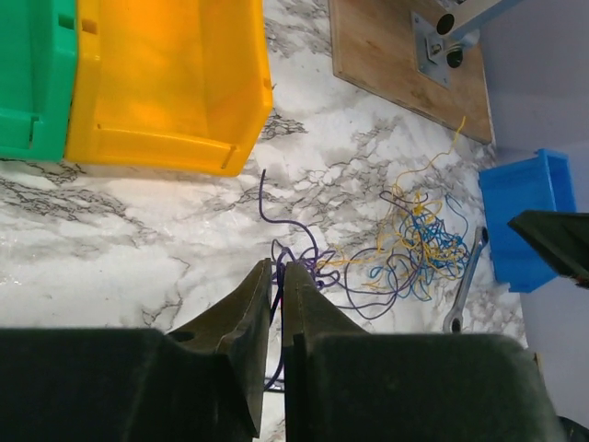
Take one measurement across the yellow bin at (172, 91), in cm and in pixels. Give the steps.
Physical size ≈ 12.0 cm
Opposite edges: (77, 75), (271, 90)
Size in pixels = √((271 − 77)² + (90 − 75)²) = 195 px
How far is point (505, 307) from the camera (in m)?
0.678
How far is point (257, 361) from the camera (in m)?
0.105
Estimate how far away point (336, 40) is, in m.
0.426
